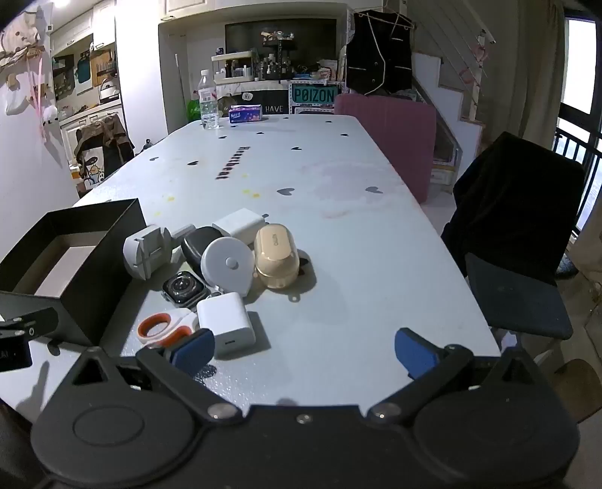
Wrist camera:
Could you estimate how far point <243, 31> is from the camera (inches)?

66.3 in

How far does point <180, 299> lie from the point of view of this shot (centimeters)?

24.6 cm

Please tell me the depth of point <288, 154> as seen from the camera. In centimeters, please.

60.4 cm

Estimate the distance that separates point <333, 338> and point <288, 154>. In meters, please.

0.488 m

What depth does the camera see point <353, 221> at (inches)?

14.9 in

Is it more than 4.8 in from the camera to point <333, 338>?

Yes

